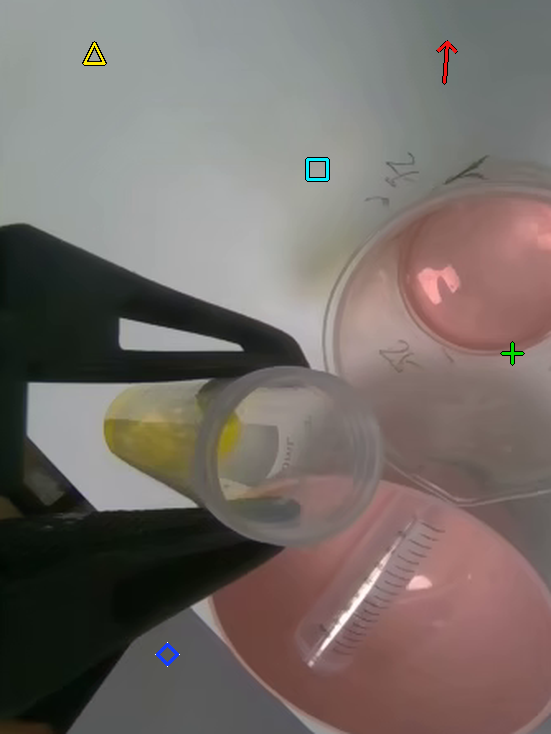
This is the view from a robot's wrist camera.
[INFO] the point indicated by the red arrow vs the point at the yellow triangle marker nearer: The point indicated by the red arrow
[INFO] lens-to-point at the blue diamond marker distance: 70 cm
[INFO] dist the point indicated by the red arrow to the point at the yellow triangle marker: 15 cm
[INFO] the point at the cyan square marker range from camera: 23 cm
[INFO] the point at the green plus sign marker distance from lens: 23 cm
